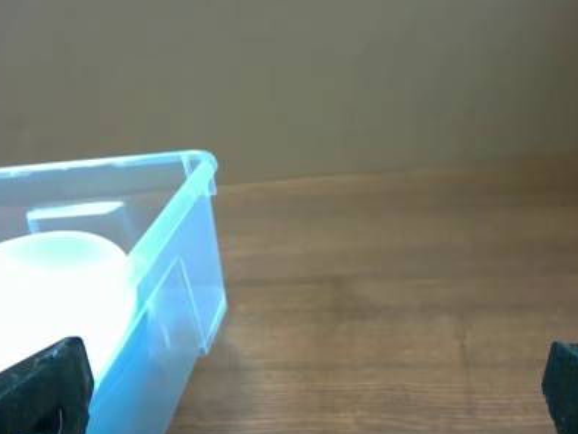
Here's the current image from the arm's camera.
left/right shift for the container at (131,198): left: 17 cm
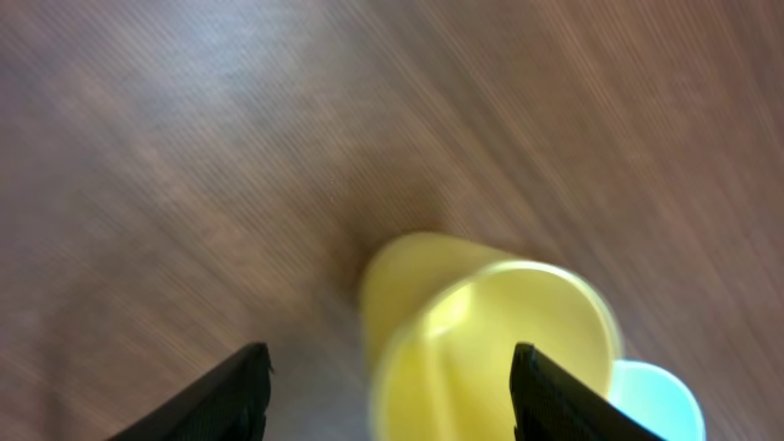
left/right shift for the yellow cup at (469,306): right: 4 cm
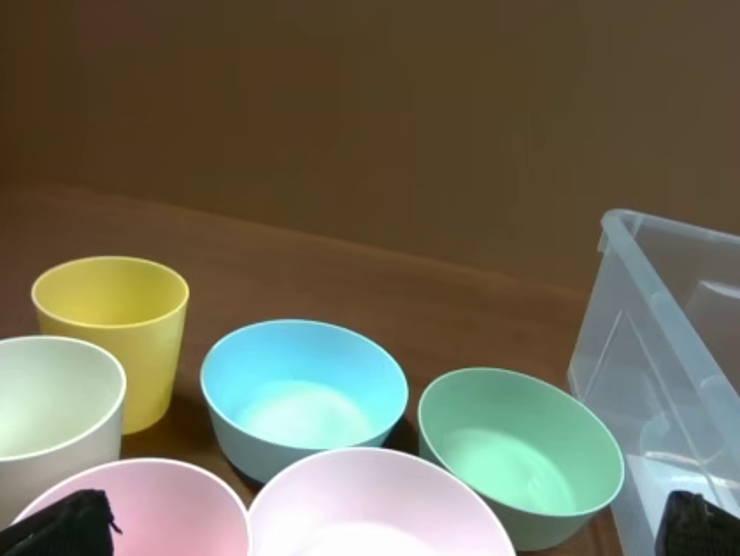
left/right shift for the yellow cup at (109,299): left: 16 cm
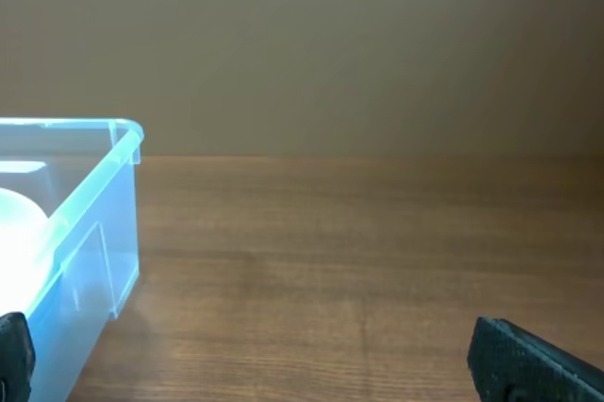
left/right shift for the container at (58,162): left: 18 cm
